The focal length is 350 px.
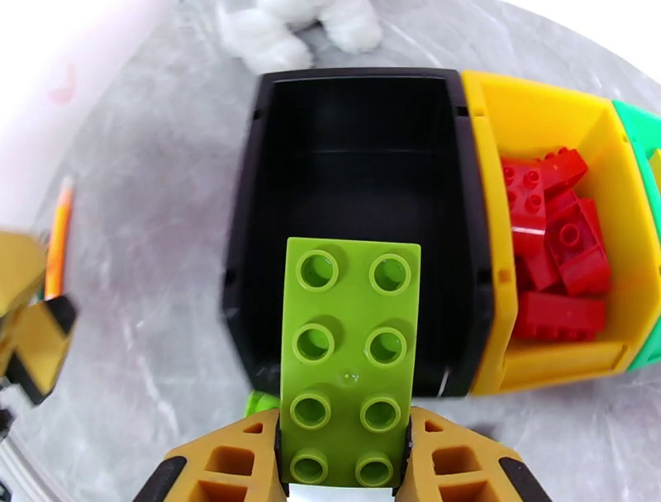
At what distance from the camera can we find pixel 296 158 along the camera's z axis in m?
0.248

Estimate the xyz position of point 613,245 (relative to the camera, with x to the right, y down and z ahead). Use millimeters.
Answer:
(181, -5, 174)

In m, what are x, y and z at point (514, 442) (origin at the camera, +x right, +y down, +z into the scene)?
(0.116, 0.126, 0.182)

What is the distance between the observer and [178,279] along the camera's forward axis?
0.238m

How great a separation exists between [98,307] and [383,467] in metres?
0.270

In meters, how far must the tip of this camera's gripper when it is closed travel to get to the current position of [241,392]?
0.144

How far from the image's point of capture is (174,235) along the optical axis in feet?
0.816

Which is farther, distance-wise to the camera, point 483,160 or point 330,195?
point 330,195

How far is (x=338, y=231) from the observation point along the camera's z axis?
0.233 meters

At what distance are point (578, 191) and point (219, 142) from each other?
291mm

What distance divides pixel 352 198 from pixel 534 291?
0.135 metres

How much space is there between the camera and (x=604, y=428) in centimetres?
17.2

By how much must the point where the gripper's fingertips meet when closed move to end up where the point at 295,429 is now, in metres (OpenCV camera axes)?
(-0.013, -0.007, -0.015)

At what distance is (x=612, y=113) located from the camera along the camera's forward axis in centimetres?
16.0

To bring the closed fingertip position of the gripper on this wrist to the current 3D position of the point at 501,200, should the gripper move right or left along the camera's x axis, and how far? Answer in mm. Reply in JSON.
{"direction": "right", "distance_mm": 73}

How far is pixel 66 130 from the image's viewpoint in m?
0.317

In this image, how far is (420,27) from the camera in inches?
11.58

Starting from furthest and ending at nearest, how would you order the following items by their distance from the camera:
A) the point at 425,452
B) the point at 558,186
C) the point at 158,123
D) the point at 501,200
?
the point at 158,123
the point at 558,186
the point at 501,200
the point at 425,452

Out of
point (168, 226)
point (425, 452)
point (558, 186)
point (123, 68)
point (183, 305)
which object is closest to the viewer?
point (425, 452)

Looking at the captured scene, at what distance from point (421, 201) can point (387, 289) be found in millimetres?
166

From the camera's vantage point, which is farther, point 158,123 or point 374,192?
point 158,123

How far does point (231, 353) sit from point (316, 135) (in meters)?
0.159

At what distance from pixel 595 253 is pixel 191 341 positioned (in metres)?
0.267

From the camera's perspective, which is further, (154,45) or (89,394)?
(154,45)

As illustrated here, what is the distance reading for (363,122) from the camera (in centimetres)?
21.9

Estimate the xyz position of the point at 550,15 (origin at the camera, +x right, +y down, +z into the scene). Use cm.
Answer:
(26.9, -30.2, 29.0)

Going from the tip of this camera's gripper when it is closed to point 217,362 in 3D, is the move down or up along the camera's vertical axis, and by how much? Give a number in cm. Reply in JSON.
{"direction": "down", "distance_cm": 2.4}
